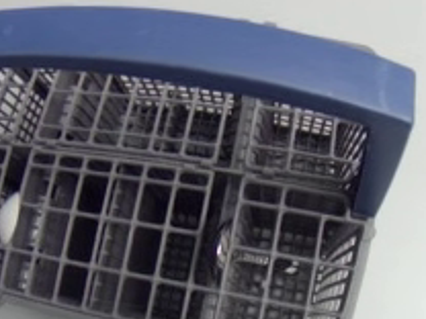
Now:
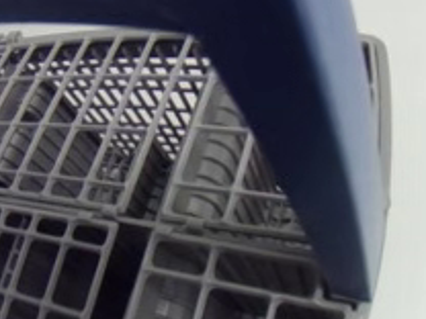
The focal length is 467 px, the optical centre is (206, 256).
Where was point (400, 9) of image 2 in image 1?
out of view
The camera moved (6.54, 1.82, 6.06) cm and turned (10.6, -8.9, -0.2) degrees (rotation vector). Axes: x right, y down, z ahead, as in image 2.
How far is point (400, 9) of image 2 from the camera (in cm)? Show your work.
In image 1: out of view, so can't triangulate
Depth ≈ 26.9 cm
